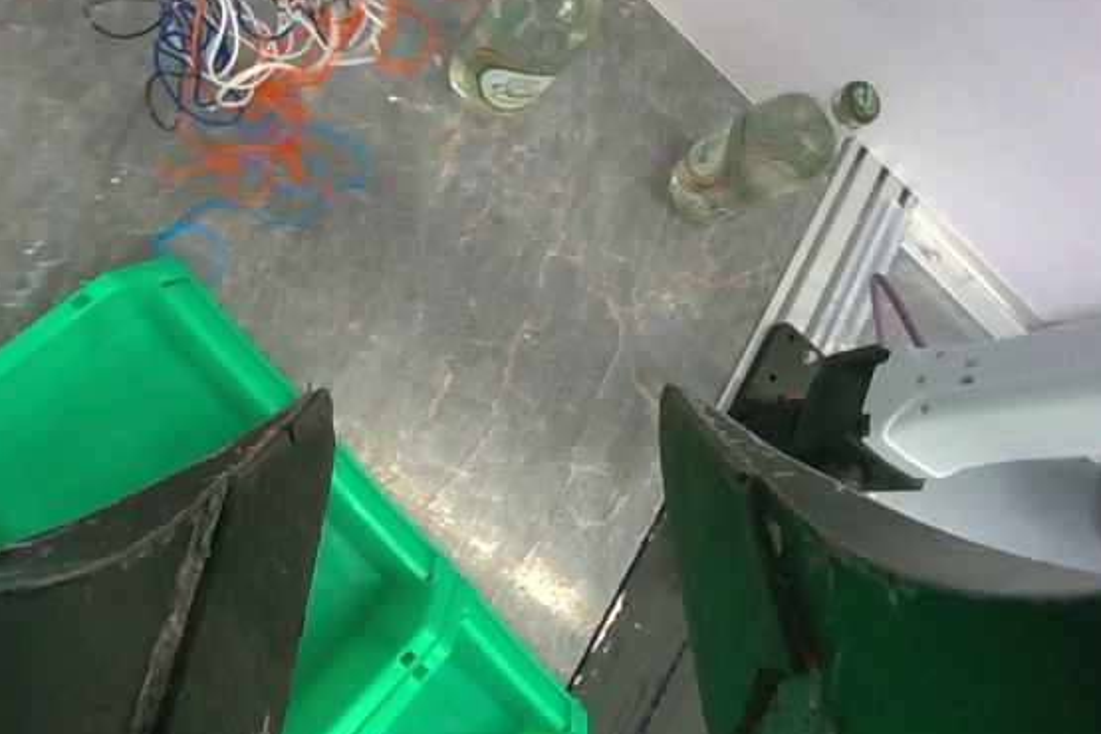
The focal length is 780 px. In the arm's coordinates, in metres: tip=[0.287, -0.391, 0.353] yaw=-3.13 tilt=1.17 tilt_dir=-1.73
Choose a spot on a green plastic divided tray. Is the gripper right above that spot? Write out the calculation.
Green plastic divided tray: pixel (141, 377)
Going straight down, the gripper lands at: (283, 482)
Gap right in the picture ≈ -0.081 m
Gap up in the picture ≈ 0.056 m
Picture right, in the arm's axes = (cos(yaw), sin(yaw)) = (cos(-3.13), sin(-3.13)) = (-1.000, -0.012)
Picture up, in the arm's axes = (-sin(yaw), cos(yaw)) = (0.012, -1.000)
Move = gap right · picture right + gap up · picture up = -0.081 · (-1.000, -0.012) + 0.056 · (0.012, -1.000) = (0.082, -0.055) m
Target = tip + move = (0.287, -0.391) + (0.082, -0.055) = (0.369, -0.446) m
Distance to move = √(0.082² + (-0.055)²) = 0.099 m
Lined up (within 0.02 m)? 0.099 ≥ 0.02, so no
